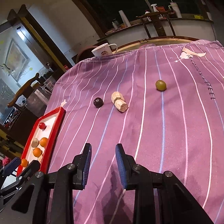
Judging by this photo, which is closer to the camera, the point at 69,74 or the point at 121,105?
the point at 121,105

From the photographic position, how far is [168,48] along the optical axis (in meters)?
0.378

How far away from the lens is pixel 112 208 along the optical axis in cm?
11.2

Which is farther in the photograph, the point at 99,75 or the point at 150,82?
the point at 99,75

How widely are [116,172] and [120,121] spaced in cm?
11.1

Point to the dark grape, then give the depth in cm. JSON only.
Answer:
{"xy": [98, 102], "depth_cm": 29.4}

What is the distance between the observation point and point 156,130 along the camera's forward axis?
0.176 meters

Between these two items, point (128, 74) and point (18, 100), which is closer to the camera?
point (128, 74)

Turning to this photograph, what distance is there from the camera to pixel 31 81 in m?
0.734

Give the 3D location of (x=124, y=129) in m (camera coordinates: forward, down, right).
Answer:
(0.212, 0.036, 0.025)

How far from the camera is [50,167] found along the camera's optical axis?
0.225 meters

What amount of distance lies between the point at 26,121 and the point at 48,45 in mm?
1315

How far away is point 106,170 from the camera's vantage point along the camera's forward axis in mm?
166

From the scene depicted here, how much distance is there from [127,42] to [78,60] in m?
0.955

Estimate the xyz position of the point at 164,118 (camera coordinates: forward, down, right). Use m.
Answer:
(0.183, 0.011, 0.100)

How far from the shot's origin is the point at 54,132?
291 mm

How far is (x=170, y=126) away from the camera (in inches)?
6.58

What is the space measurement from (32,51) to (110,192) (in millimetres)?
2057
